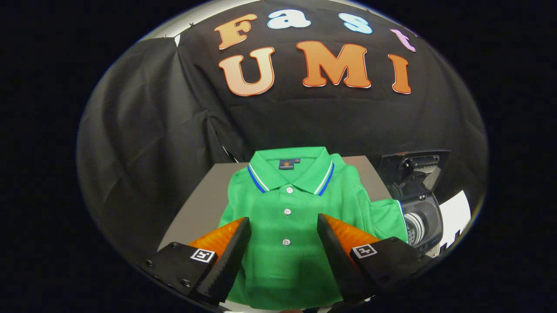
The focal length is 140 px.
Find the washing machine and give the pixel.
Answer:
(420, 217)

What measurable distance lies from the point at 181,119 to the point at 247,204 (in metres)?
0.85

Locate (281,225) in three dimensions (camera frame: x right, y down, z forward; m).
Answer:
(-0.001, 0.088, 0.157)

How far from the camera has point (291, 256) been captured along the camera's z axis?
0.402ft

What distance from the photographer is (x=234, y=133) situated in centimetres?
99.0

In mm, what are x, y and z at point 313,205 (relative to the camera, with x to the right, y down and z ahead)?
(40, 65, 177)

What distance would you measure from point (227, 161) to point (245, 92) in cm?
61.4

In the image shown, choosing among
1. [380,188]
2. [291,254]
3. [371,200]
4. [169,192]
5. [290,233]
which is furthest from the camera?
[169,192]

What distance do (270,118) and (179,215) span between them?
77.3 centimetres

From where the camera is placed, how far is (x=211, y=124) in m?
0.90

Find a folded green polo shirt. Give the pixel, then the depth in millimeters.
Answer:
[287,226], 156 millimeters

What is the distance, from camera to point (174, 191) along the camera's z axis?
67.4 centimetres

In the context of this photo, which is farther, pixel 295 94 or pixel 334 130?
pixel 334 130

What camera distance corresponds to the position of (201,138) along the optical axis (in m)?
0.86

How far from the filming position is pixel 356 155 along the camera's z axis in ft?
2.90

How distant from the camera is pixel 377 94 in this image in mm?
585

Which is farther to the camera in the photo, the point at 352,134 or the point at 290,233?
the point at 352,134

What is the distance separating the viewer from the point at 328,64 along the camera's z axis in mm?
544

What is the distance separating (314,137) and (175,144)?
86.8cm
